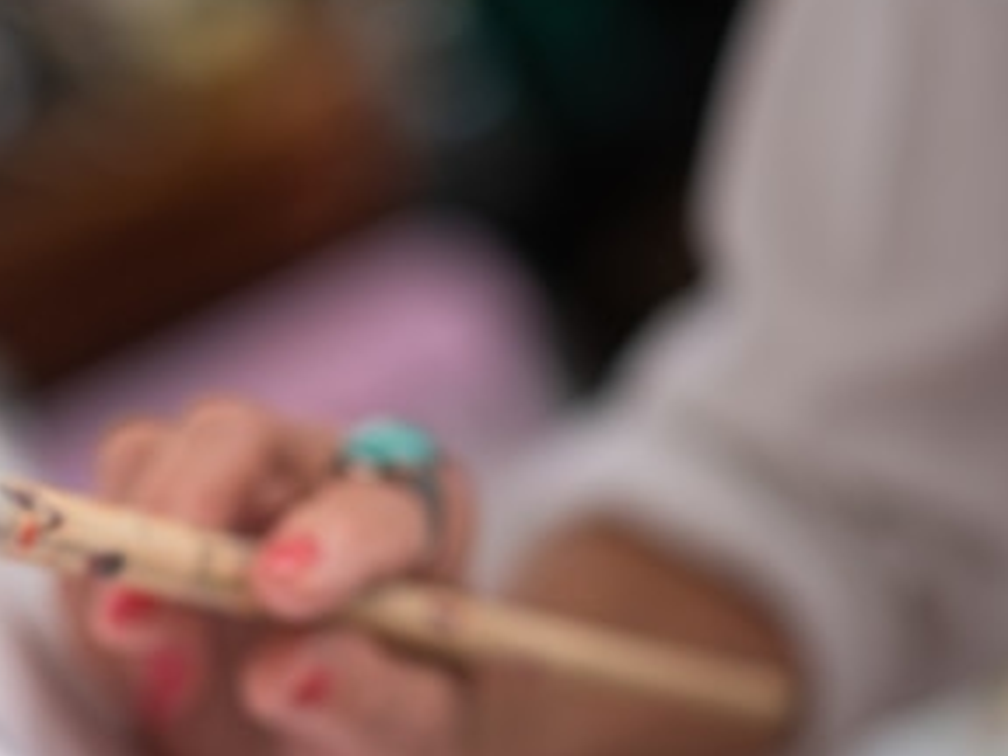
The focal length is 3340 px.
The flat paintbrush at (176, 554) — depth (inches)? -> 22.7
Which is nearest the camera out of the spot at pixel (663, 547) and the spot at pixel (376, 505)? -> spot at pixel (376, 505)
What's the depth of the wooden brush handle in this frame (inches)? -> 25.3
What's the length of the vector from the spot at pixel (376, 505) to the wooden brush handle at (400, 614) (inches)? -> 1.0
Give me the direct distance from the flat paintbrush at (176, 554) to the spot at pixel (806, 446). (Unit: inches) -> 10.9
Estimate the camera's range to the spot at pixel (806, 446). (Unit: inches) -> 31.5
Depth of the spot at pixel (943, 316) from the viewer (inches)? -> 30.2
